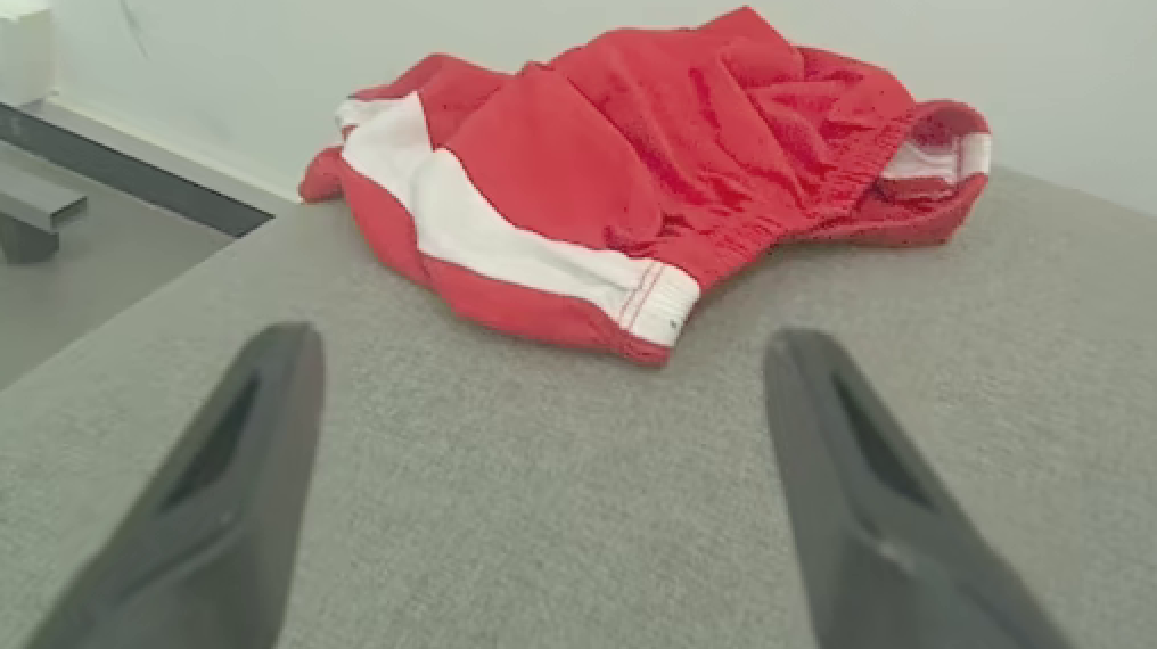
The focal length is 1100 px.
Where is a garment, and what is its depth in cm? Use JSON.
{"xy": [645, 167], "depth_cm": 38.8}
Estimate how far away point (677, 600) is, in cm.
27.0
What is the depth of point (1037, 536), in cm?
29.1
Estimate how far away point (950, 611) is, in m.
0.073
